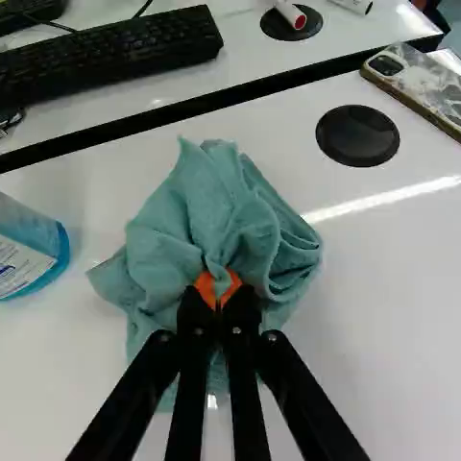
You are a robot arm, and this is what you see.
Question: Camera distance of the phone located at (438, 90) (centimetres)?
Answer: Around 26.1 centimetres

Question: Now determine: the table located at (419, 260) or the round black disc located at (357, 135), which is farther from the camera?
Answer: The round black disc

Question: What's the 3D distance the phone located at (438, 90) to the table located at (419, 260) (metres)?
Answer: Around 0.216 metres

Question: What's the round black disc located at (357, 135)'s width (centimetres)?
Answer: Around 9.0 centimetres

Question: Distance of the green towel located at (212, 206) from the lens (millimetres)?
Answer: Around 154 millimetres

